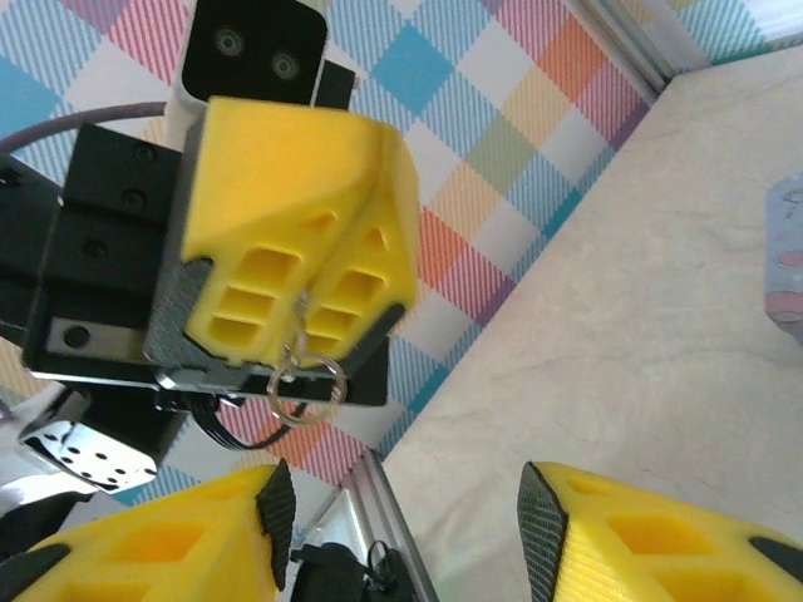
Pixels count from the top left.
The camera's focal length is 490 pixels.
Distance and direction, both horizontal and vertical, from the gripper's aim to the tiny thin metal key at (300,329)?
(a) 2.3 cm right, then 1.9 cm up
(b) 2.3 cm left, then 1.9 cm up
b
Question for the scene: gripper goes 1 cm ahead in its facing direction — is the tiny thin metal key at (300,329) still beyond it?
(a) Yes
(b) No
a
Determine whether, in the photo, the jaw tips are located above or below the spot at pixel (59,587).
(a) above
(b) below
a
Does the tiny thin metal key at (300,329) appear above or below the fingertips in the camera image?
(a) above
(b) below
a
